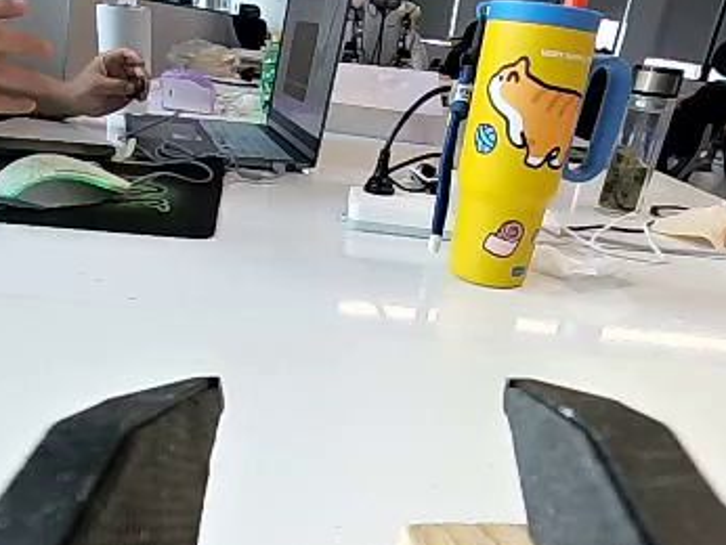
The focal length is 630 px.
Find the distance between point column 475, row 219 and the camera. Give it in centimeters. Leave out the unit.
52.6
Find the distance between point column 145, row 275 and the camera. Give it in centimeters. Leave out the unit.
45.2
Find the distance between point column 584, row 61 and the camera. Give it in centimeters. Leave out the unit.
48.3
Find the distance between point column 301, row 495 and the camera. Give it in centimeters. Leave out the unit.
24.3
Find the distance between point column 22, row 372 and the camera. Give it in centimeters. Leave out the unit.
30.8
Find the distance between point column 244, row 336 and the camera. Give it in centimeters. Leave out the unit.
37.7
